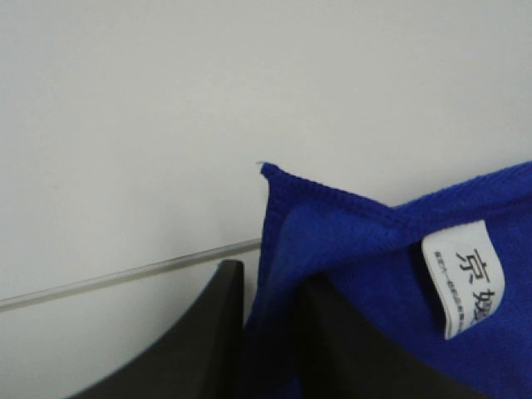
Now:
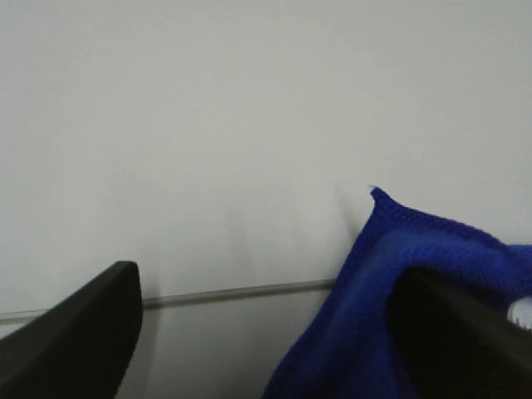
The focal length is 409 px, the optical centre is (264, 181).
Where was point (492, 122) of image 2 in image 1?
[467, 51]
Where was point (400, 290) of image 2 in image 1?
on the gripper
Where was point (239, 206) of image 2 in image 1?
[202, 175]
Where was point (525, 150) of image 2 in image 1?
[504, 76]
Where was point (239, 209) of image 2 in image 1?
[203, 178]
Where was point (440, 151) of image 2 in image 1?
[413, 89]
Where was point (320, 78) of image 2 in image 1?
[280, 31]
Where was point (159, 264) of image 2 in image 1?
[121, 246]
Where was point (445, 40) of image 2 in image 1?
out of view
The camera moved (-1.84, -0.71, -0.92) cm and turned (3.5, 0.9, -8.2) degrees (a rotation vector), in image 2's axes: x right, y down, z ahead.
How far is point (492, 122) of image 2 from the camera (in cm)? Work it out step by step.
In image 1: (467, 51)
Lens distortion: small
With the camera's turn undone = (467, 51) rotated by (-3.5, -0.9, 8.2) degrees = (470, 108)
Shift in x = 470 - 492 = -22 px
Pixels from centre = 470 - 264 = 206 px
Depth = (focal length × move right - pixels from centre × move ahead) / shift = (409 × (-1.84) - 206 × (-0.92)) / (-22) = (-752.56 - (-189.52)) / (-22) = -563.04 / (-22) = 25.6 cm
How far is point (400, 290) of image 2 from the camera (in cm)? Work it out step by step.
In image 1: it moves with the camera, so can't triangulate
Depth by eye ≈ 11.2 cm
